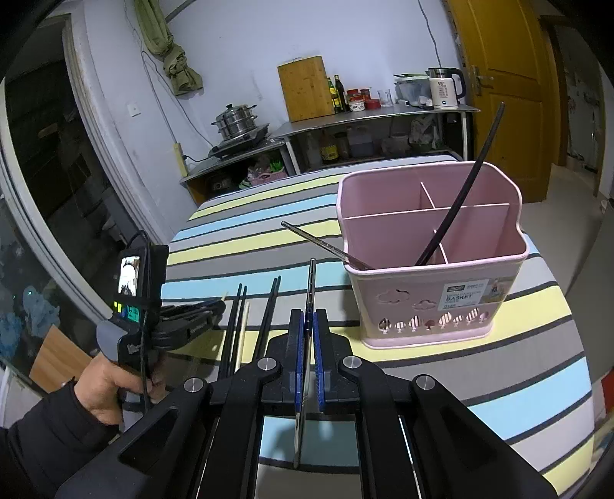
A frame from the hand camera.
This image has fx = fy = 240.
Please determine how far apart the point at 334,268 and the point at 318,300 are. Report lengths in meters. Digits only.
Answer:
0.056
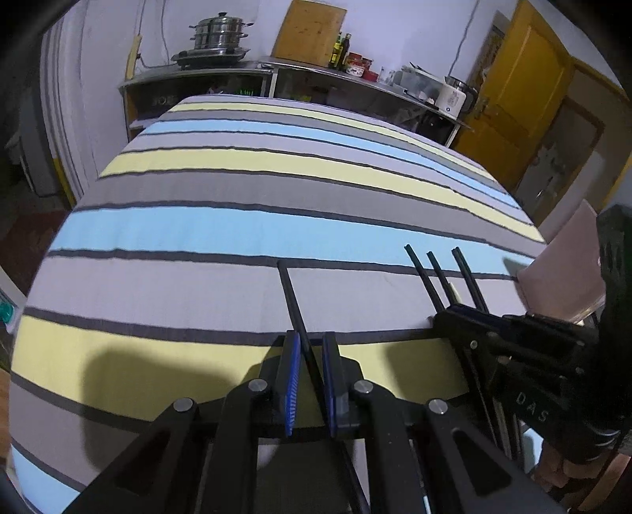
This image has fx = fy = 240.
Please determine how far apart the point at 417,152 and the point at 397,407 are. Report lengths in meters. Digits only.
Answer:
0.429
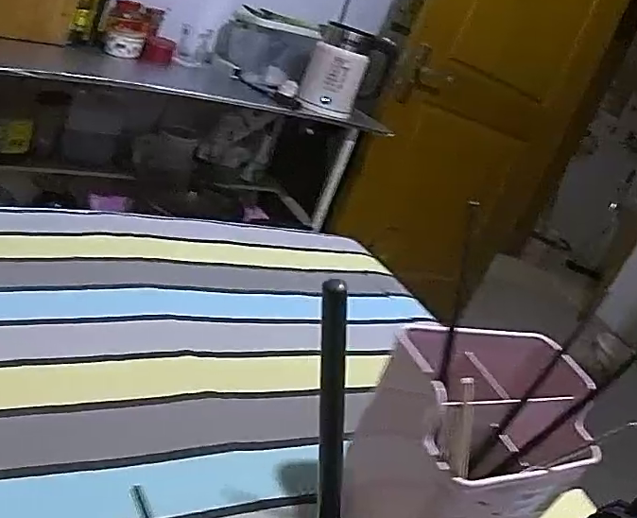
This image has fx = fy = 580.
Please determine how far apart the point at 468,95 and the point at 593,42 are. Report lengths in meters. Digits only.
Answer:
0.609
